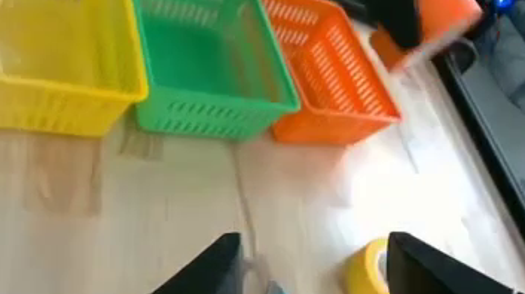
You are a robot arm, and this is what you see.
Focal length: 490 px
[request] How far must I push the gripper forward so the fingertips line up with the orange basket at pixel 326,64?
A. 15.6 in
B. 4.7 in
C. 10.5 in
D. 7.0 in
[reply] A. 15.6 in
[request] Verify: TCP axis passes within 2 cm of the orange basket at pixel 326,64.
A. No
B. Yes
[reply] A. No
